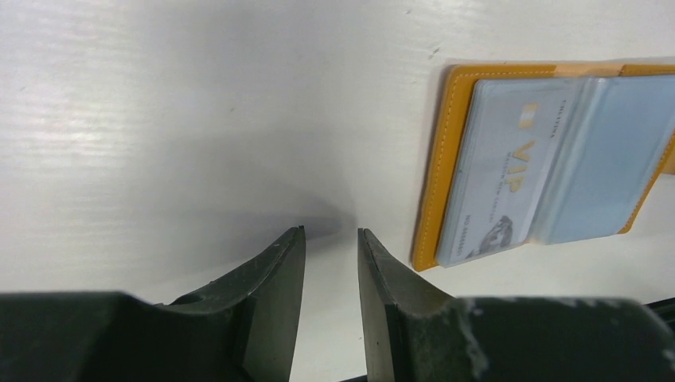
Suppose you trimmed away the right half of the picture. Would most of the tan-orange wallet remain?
No

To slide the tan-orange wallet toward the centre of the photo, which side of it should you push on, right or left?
Right

